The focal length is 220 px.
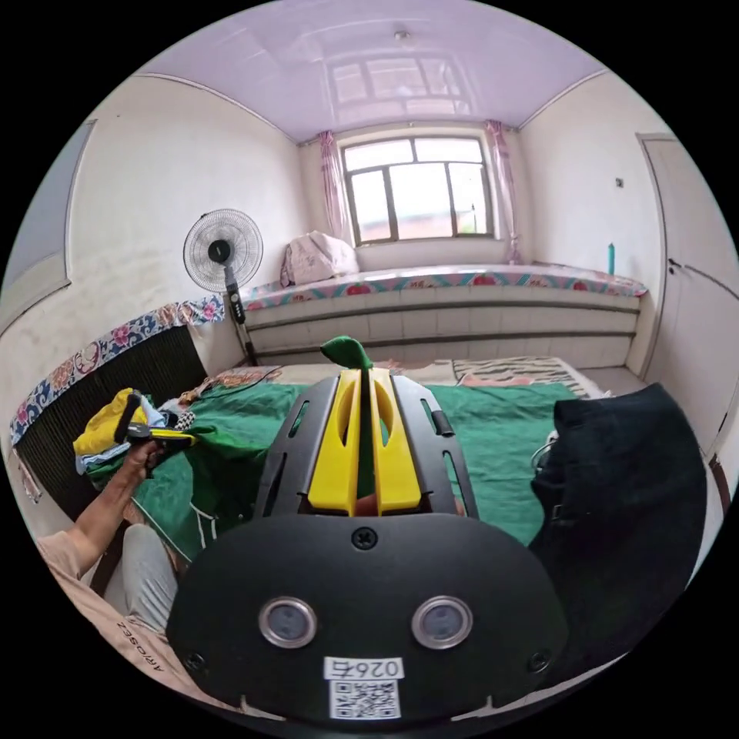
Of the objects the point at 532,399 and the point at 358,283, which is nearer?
the point at 532,399

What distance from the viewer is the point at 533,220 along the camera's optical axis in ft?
9.67

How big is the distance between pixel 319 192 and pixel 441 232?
2597 mm

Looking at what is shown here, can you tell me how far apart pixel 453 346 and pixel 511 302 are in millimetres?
703

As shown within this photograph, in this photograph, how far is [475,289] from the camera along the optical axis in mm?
1692

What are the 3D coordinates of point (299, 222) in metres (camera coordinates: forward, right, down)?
(3.317, -1.356, -2.823)

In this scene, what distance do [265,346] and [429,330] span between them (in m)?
1.74

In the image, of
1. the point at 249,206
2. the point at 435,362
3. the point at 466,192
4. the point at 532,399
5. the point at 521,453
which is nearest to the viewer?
the point at 521,453

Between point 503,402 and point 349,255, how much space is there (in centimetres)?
365.1

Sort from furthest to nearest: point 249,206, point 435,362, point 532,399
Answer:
point 249,206 → point 435,362 → point 532,399

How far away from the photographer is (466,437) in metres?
0.74

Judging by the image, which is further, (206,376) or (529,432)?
(206,376)

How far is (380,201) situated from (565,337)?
408.8 centimetres

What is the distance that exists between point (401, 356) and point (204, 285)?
1.85m

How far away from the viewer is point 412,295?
179.3cm

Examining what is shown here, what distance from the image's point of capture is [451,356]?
2.04 m

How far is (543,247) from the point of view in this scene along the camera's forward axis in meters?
3.00

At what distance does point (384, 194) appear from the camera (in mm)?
3500

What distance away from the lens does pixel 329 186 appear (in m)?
3.23

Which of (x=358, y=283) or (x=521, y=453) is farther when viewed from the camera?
(x=358, y=283)

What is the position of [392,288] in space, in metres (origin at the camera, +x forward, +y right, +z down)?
(1.782, 0.166, -0.744)

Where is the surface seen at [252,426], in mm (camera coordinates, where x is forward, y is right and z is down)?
(996, -615, 263)

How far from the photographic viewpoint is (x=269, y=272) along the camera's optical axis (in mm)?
2748
